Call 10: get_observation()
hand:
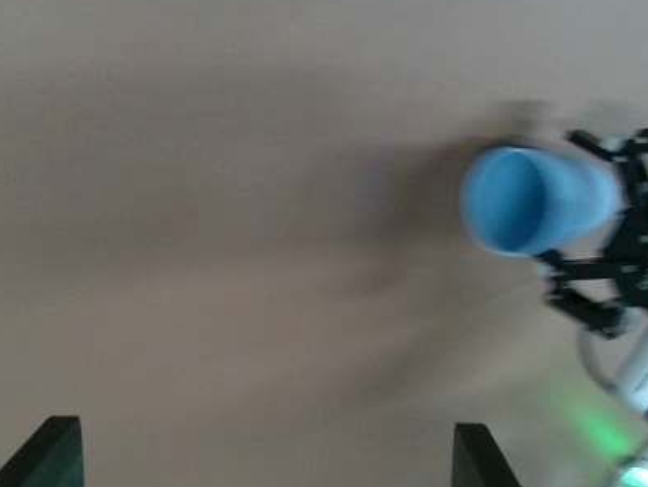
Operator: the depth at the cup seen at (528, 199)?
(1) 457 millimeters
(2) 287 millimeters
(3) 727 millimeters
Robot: (1)
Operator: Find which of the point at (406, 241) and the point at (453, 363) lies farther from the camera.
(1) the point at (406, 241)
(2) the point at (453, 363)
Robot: (2)
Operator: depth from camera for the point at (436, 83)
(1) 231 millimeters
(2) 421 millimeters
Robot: (2)
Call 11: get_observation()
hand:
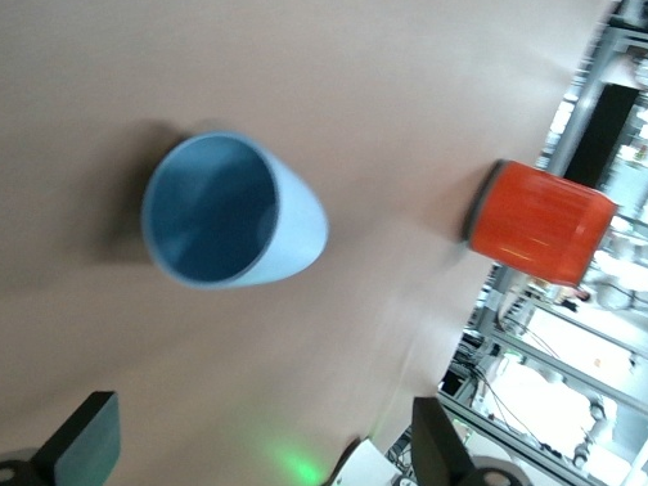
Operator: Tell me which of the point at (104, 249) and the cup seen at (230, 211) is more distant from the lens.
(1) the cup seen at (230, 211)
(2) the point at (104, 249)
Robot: (1)
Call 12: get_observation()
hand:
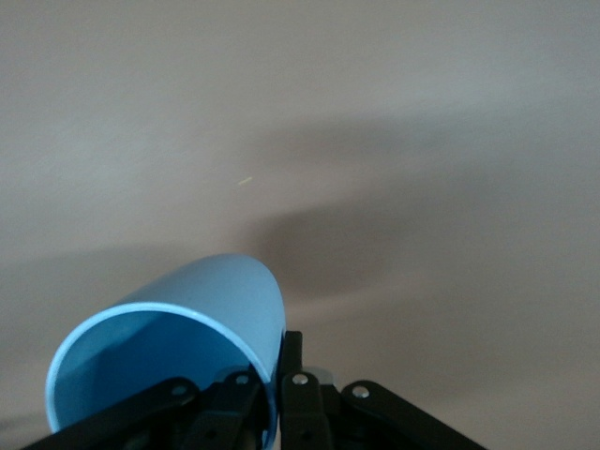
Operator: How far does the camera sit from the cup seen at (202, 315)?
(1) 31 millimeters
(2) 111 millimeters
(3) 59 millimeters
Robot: (2)
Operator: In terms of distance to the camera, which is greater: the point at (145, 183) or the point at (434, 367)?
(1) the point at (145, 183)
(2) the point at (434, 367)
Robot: (2)
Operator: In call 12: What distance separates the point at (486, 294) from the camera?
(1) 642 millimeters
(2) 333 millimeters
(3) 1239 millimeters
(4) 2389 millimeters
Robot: (2)
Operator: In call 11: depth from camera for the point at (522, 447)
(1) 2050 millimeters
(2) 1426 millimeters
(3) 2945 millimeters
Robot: (2)
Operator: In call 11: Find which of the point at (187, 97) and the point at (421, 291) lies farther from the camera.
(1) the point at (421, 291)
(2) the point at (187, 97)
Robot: (1)
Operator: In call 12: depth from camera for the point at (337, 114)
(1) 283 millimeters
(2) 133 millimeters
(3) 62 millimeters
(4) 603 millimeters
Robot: (1)
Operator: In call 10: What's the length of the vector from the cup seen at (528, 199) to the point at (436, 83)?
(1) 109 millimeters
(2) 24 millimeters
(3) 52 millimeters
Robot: (1)
